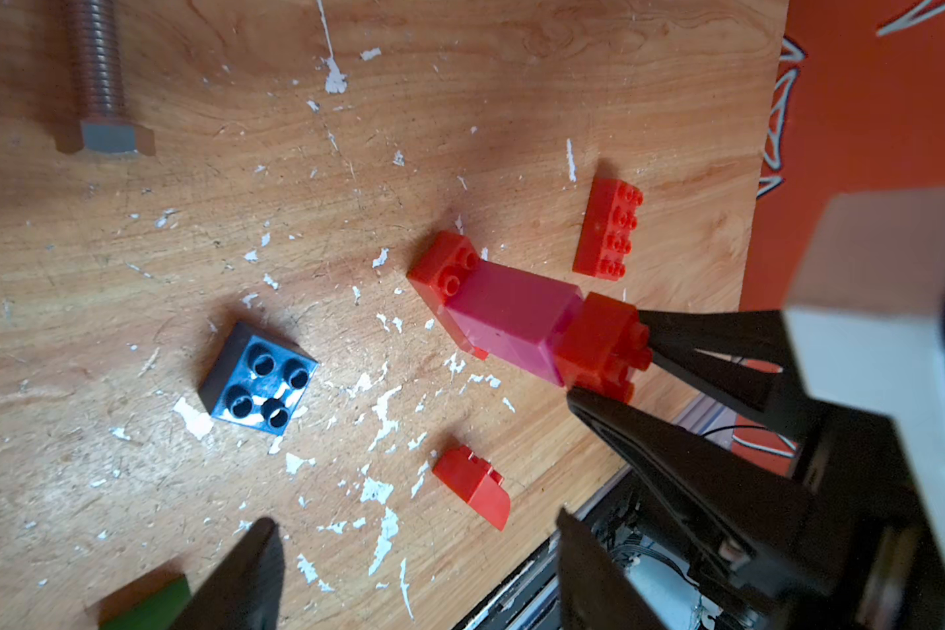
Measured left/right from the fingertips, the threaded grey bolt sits 8.4 centimeters to the left.
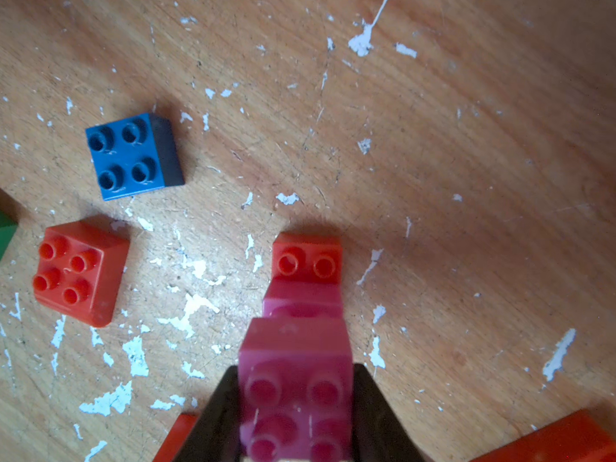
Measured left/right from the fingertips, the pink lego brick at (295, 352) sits 0.1 centimeters to the left.
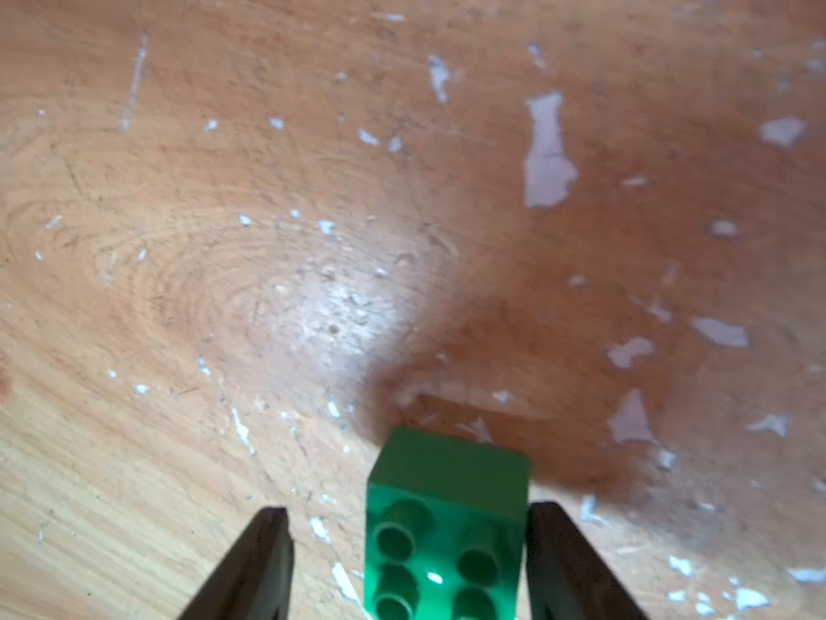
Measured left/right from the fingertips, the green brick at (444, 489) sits 0.6 centimeters to the right.
